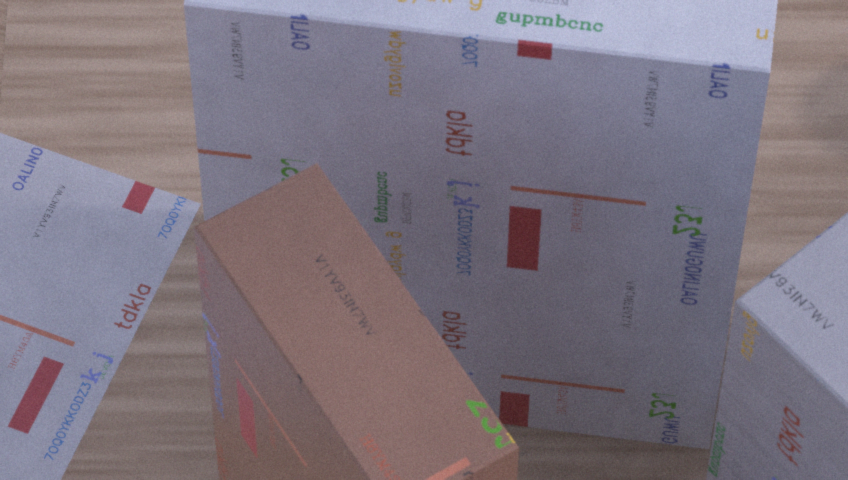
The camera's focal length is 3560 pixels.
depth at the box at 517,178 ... 97.1 cm
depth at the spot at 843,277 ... 87.5 cm
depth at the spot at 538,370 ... 106.3 cm
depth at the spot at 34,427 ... 109.5 cm
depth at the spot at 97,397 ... 110.1 cm
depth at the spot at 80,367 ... 110.6 cm
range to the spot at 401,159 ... 97.0 cm
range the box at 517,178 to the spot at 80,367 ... 19.8 cm
